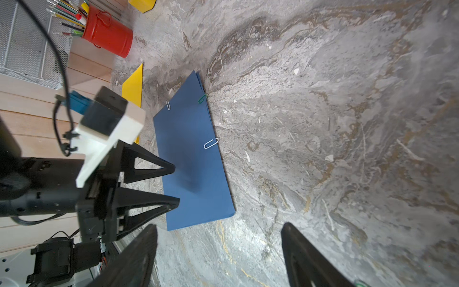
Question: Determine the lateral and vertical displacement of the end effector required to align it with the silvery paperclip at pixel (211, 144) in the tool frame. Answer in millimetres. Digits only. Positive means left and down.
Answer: [15, 20]

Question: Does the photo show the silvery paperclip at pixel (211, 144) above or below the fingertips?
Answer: above

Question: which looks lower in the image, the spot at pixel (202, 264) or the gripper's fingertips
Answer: the spot at pixel (202, 264)

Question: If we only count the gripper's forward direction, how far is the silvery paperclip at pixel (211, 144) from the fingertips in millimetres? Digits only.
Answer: 146

